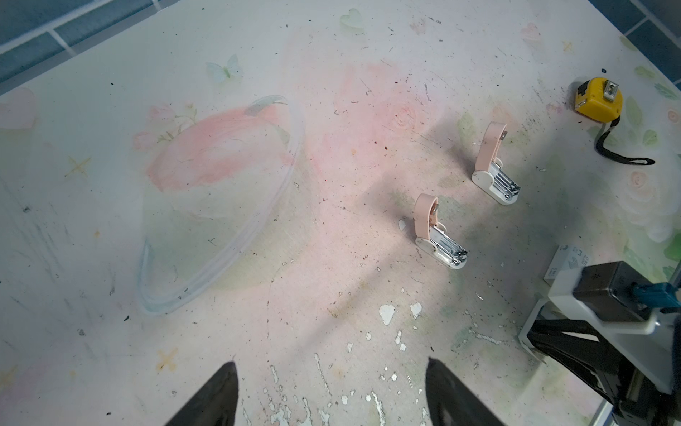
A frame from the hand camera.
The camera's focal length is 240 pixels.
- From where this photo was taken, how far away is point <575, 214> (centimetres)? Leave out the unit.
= 35.0
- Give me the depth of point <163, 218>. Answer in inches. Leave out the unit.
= 10.1
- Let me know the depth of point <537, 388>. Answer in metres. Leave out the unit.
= 0.277
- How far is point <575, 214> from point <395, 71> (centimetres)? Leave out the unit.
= 31.1
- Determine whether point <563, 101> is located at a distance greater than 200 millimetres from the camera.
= yes
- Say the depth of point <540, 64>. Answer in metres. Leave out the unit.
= 0.410
